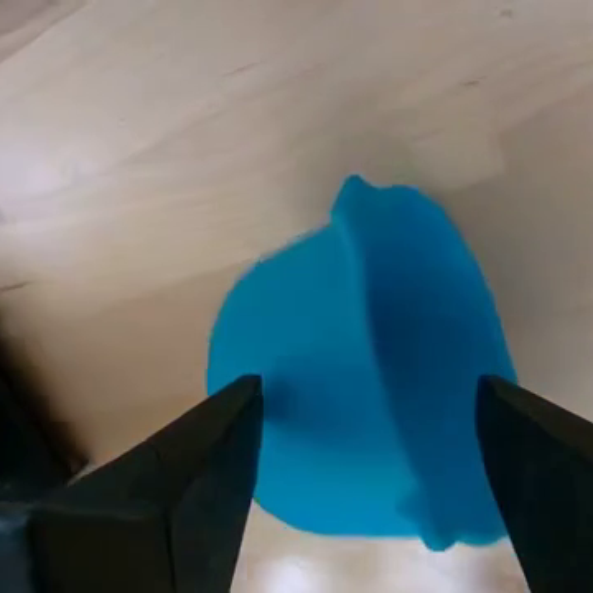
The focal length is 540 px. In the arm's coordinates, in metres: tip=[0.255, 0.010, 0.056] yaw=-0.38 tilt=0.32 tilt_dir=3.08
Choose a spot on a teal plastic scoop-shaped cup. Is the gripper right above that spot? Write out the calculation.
Teal plastic scoop-shaped cup: at (353, 379)
Spot straight below the gripper: (367, 394)
Gap right in the image ≈ -0.003 m
Gap up in the image ≈ 0.003 m
Image right, in the arm's axes = (cos(yaw), sin(yaw)) = (cos(-0.38), sin(-0.38)) = (0.929, -0.371)
Image up, in the arm's axes = (-sin(yaw), cos(yaw)) = (0.371, 0.929)
Move = gap right × image right + gap up × image up = -0.003 × (0.929, -0.371) + 0.003 × (0.371, 0.929) = (-0.002, 0.004) m
Goal = tip + move = (0.255, 0.010) + (-0.002, 0.004) = (0.253, 0.014) m
Length of the move = √((-0.002)² + 0.004²) = 0.004 m
Lined up (within 0.02 m)? 0.004 < 0.02, so yes
